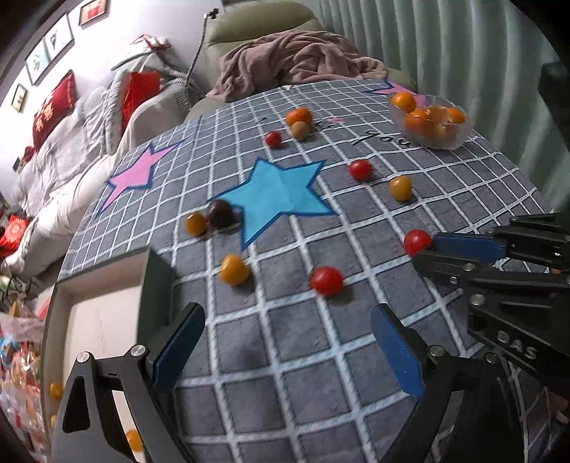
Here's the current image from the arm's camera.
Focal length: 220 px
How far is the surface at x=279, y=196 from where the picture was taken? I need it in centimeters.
21
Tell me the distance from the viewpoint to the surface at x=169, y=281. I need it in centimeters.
17
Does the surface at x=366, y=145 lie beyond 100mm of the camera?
yes
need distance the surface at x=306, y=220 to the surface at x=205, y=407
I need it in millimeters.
165
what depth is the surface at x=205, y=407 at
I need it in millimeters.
107
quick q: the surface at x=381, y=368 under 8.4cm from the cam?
no
